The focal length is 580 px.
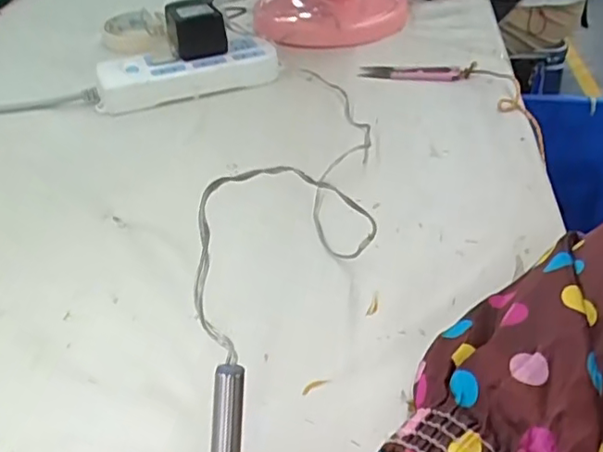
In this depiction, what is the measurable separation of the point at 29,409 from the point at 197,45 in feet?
1.36

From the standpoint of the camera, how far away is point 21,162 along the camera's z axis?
20.00 inches

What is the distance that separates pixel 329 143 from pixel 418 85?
11.3cm

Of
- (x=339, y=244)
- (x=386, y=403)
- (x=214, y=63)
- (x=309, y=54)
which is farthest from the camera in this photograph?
(x=309, y=54)

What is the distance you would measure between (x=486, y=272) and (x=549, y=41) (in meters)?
1.19

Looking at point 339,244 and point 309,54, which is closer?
point 339,244

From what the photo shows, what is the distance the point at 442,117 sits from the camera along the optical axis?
0.54m

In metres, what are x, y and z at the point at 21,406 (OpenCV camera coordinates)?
(-0.147, 0.094, 0.306)

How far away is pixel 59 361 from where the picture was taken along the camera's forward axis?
330mm

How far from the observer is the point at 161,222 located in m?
0.42

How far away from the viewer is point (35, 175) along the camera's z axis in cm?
49.4

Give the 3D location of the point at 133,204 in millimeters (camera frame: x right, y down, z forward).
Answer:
(-128, -17, 445)

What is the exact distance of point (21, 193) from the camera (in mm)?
477

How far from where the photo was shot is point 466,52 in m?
0.66

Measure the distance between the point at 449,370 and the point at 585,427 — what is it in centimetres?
5.8

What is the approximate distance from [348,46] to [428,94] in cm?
14.6

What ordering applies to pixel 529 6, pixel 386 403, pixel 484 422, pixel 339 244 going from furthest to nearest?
1. pixel 529 6
2. pixel 339 244
3. pixel 386 403
4. pixel 484 422

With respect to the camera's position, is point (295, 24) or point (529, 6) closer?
point (295, 24)

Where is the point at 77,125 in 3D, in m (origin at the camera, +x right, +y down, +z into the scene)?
(-0.213, -0.095, 0.555)

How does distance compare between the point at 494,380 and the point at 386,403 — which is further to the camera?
the point at 386,403

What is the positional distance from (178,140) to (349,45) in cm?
26.1

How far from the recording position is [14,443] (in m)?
0.29

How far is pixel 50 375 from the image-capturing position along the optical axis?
1.058ft
